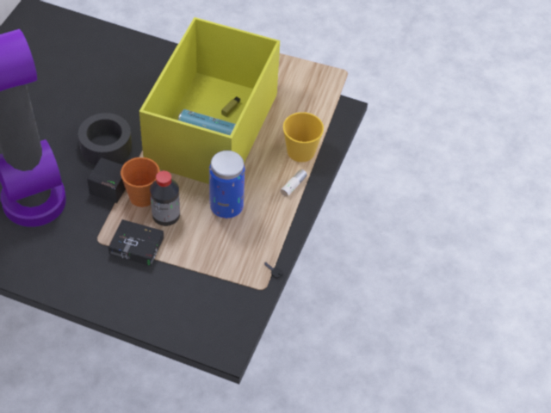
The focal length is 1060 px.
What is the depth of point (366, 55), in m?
3.48
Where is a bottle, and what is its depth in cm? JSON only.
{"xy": [164, 200], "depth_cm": 211.8}
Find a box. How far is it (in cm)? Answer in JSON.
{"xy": [107, 181], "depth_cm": 218.8}
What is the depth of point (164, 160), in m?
2.25
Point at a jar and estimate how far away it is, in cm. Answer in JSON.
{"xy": [226, 184], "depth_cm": 211.0}
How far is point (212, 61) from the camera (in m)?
2.41
